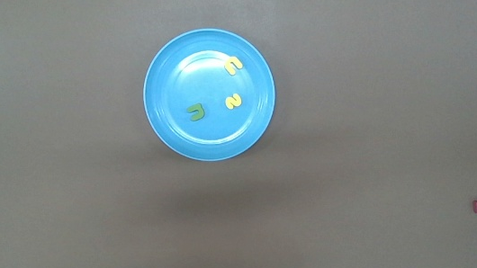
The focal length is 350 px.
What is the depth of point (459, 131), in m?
0.55
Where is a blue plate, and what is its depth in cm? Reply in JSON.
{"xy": [210, 88], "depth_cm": 54.0}
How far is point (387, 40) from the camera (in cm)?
52.4
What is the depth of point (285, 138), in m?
0.56
